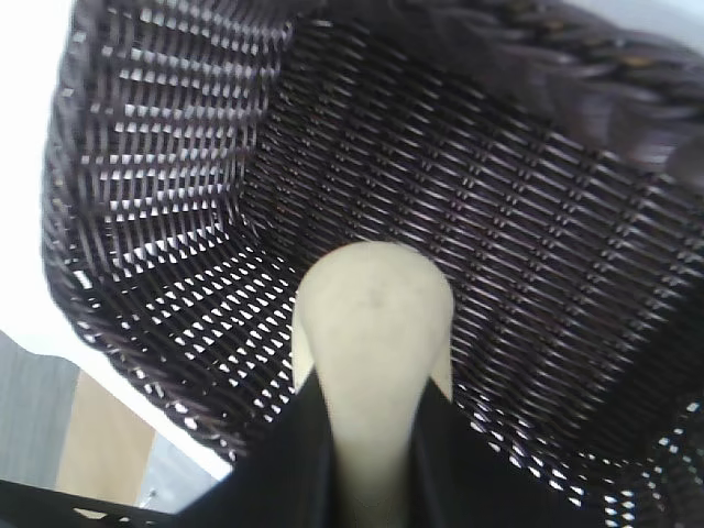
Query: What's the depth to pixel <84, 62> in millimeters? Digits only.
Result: 210
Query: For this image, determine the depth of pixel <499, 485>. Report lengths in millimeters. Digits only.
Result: 73
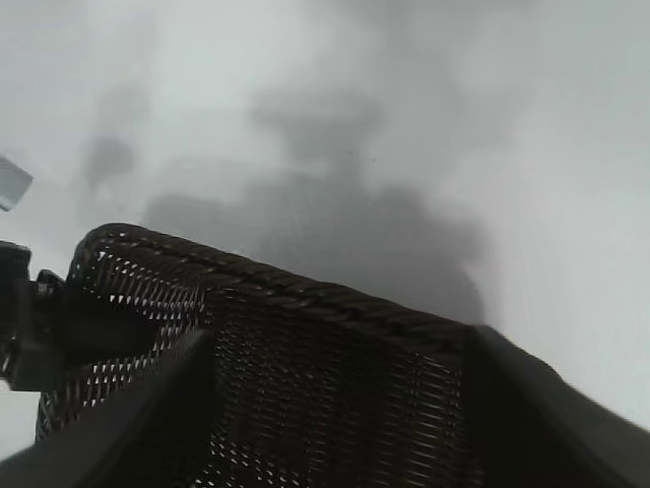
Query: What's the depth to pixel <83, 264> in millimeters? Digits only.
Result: 326
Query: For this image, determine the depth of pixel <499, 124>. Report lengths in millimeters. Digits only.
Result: 340
